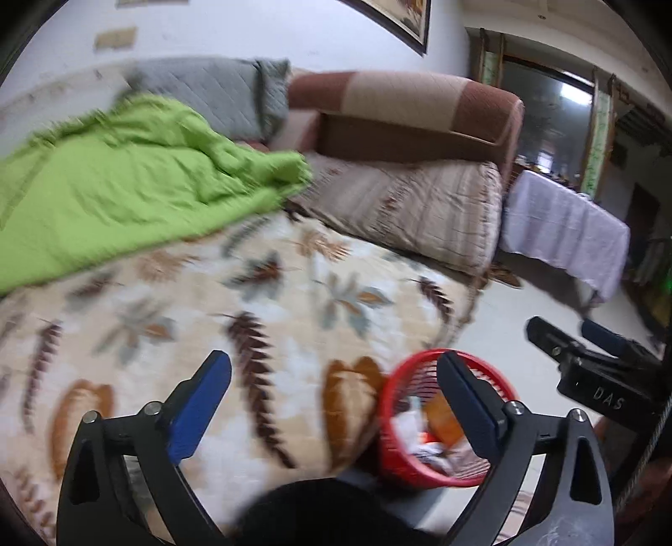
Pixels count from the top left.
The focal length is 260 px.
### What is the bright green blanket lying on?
The bed

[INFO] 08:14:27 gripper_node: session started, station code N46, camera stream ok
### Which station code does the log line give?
The log line gives the station code N46.

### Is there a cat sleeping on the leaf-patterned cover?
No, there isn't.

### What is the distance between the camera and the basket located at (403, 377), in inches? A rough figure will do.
13

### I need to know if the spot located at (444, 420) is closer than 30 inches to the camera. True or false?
True.

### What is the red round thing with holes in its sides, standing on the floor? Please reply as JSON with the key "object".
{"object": "basket"}

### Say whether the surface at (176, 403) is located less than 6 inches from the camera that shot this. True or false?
True.

